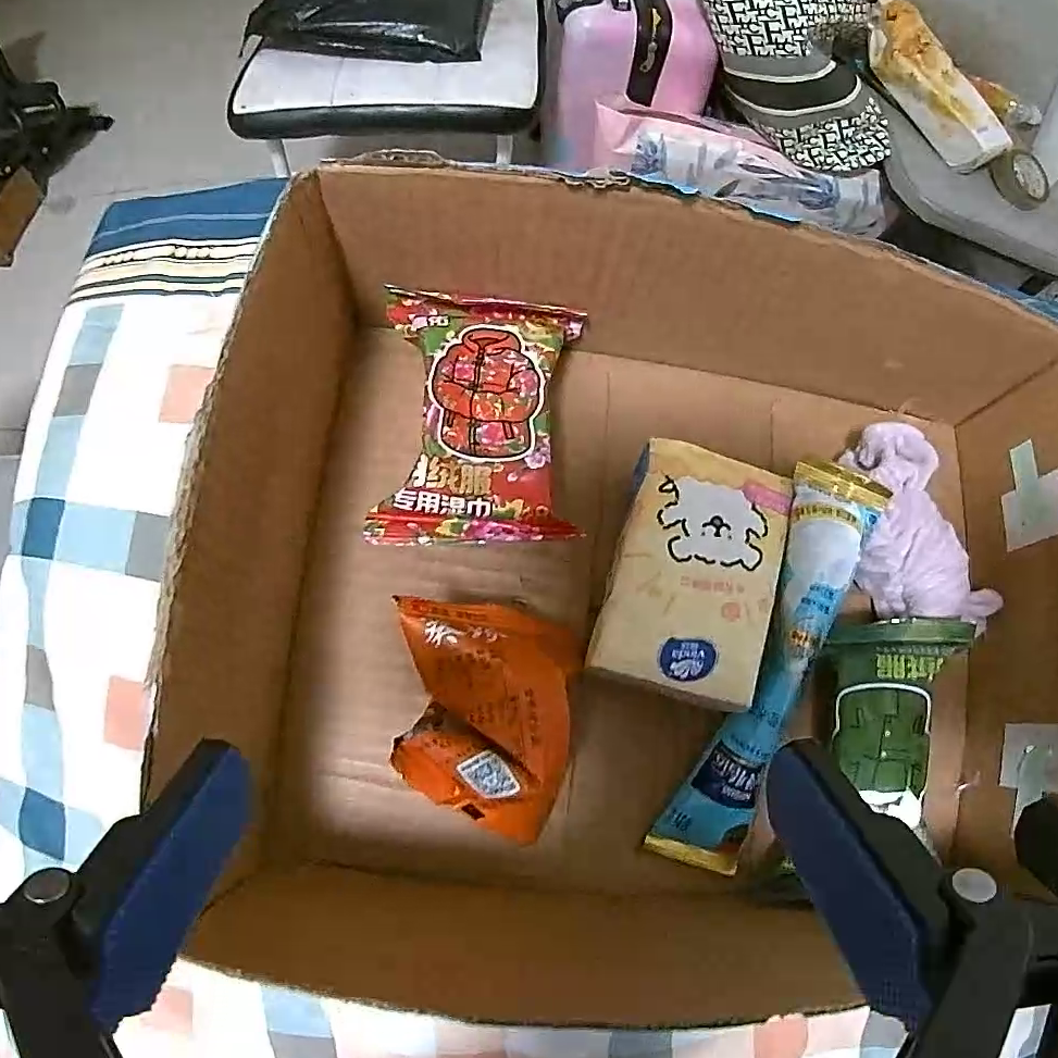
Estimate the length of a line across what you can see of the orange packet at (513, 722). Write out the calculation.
True size ≈ 4.9 cm
Edges: (421, 718), (571, 725)
Size in pixels = √((571 − 421)² + (725 − 718)²) = 150 px
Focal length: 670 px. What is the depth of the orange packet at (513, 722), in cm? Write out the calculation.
Depth = focal length × true size / size in pixels = 670 × 4.9 / 150 = 21.9 cm
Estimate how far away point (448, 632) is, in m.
0.216
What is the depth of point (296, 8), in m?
0.662
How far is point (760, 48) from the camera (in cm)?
64.8
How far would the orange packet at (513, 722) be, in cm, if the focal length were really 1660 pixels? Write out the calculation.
Depth = focal length × true size / size in pixels = 1660 × 4.9 / 150 = 54.2 cm
